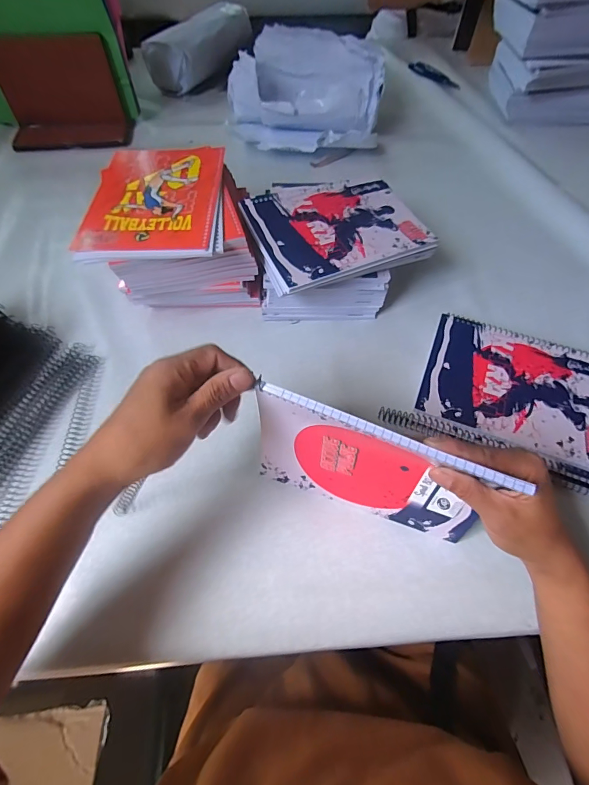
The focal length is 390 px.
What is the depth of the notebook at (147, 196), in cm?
45.8
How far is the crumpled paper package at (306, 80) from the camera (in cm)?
70.0
